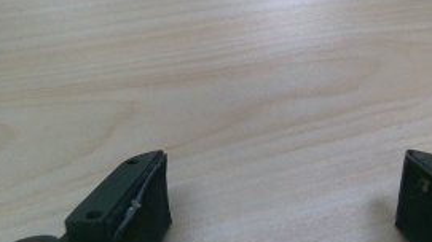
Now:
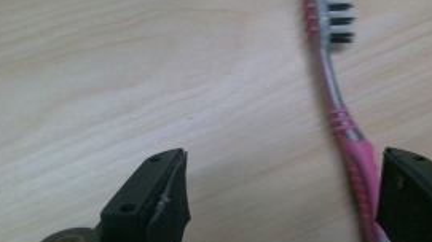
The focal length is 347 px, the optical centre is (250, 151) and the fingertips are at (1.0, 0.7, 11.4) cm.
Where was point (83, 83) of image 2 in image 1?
[289, 88]
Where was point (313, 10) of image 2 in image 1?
out of view
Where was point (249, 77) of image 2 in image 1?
out of view
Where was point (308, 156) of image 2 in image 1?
out of view
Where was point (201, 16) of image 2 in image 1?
[400, 46]
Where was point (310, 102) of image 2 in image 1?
out of view
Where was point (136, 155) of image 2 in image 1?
[337, 157]
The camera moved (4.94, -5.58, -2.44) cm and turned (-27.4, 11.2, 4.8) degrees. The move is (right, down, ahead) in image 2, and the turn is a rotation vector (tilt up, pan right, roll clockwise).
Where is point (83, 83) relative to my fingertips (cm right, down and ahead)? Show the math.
Match in image 1: (289, 88)
Lens distortion: small
Without the rotation = (289, 88) rotated by (27.4, -11.2, -4.8) degrees = (206, -118)
Shift in y = -118 − 83 = -201 px
Pixels from centre = -118 − 151 = -269 px
Depth = (focal length × move down − pixels from centre × move ahead) ÷ shift = (347 × (-5.58) − (-269) × (-2.44)) ÷ (-201) = (-1936.26 − 656.36) ÷ (-201) = -2592.62 ÷ (-201) = 12.9 cm
Right of the camera = (x − centre x) × depth ÷ focal length = (83 − 250) × 12.9 ÷ 347 = -6.2 cm
Down from the camera = (y − centre y) × depth ÷ focal length = (83 − 151) × 12.9 ÷ 347 = -2.5 cm
From the fingertips = (right, down, depth) − fingertips = (-6.2, -2.5, 12.9) − (1.0, 0.7, 11.4) = (-7.2, -3.2, 1.5) cm
Between the fingers? no
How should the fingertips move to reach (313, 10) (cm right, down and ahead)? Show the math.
Match in image 1: out of view, so can't triangulate
Depth by eye ≈ 13.6 cm
Right of the camera = (x − centre x) × depth ÷ focal length = (313 − 250) × 13.6 ÷ 347 = 2.5 cm
Down from the camera = (y − centre y) × depth ÷ focal length = (10 − 151) × 13.6 ÷ 347 = -5.5 cm
From the fingertips = (right, down, depth) − fingertips = (2.5, -5.5, 13.6) − (1.0, 0.7, 11.4) = (1.5, -6.2, 2.2) cm
Between the fingers? no
